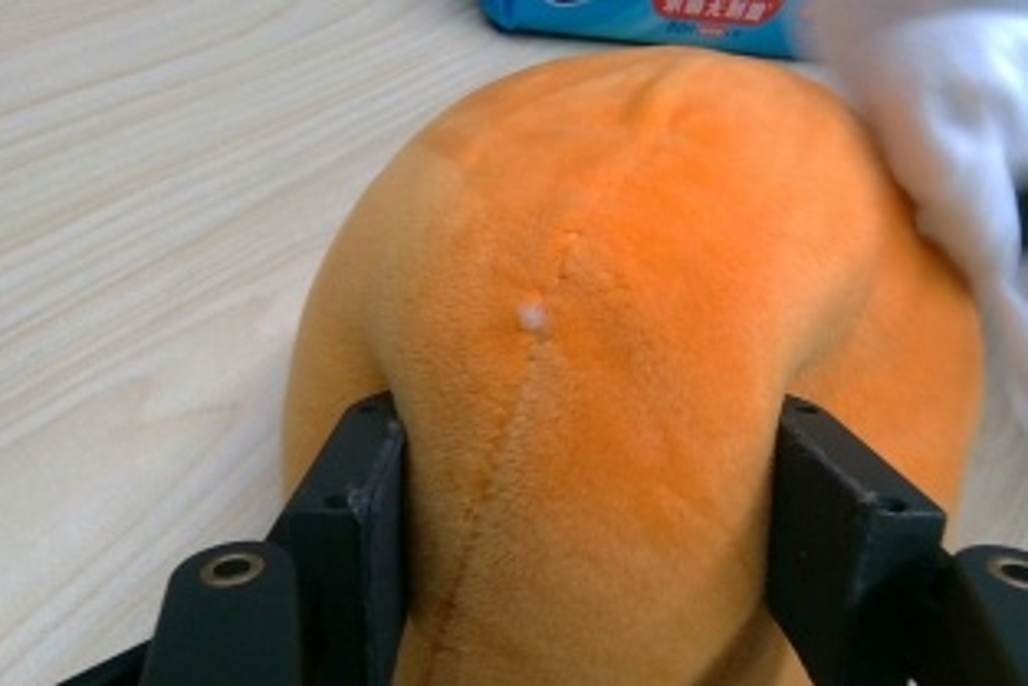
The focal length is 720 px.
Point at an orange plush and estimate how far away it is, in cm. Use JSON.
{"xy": [628, 257], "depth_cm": 8.2}
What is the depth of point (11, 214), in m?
0.20
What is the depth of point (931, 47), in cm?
9.9
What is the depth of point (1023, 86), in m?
0.10
